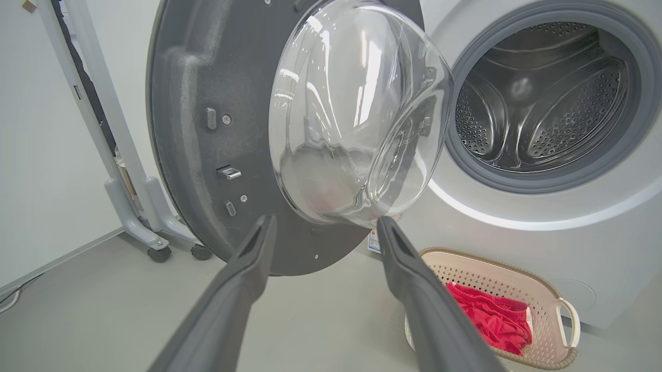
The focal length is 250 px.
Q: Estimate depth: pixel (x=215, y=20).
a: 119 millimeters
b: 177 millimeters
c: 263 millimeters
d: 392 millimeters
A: b: 177 millimeters
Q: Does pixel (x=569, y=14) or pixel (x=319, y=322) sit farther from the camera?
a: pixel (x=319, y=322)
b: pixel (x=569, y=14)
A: a: pixel (x=319, y=322)
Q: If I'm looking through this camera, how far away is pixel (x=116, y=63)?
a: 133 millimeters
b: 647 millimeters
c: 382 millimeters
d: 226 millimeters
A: b: 647 millimeters
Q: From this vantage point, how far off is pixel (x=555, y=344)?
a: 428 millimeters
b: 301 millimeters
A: a: 428 millimeters
